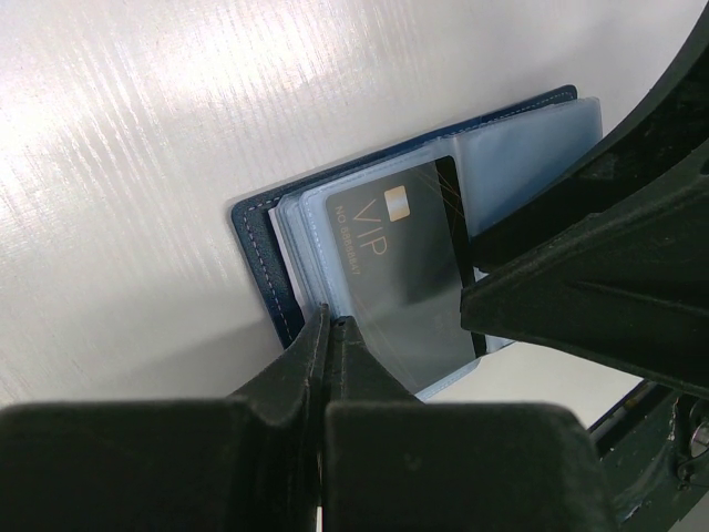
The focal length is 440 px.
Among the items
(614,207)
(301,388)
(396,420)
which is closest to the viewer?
(396,420)

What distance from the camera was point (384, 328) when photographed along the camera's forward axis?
0.158 metres

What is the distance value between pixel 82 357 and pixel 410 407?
0.415 feet

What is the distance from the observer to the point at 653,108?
0.133 metres

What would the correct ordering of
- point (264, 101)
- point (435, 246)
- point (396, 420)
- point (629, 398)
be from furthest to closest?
point (629, 398) → point (435, 246) → point (264, 101) → point (396, 420)

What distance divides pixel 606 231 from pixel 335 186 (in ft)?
0.257

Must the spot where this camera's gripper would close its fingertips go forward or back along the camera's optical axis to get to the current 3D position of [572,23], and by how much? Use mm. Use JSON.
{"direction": "forward", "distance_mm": 39}

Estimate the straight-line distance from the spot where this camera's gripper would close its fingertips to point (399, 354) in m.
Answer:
0.029

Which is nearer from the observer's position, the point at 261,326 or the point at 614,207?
the point at 614,207

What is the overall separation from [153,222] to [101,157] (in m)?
0.022

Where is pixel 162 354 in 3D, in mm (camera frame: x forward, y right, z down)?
(136, -62, 26)

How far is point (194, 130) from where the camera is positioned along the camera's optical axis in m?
0.128

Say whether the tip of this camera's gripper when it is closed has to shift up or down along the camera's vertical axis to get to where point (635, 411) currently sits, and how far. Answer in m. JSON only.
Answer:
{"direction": "down", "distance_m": 0.074}

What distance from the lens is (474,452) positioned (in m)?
0.030

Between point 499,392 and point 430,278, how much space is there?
89 mm

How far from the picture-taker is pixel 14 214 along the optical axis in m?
0.112

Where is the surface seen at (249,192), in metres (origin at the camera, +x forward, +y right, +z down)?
(0.139, -0.034, -0.025)

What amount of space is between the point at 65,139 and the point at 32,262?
34 mm

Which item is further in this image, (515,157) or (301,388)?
(515,157)

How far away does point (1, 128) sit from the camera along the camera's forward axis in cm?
10.8

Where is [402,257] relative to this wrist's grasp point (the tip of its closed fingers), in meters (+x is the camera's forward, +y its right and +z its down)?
(0.006, 0.022, -0.024)

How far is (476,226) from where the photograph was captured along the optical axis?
16.7 cm

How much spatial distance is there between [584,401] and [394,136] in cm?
19.7

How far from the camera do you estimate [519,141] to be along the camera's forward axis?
0.530ft

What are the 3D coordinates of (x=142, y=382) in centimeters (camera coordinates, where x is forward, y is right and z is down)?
(13.5, -6.7, 3.5)

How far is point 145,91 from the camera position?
0.120m
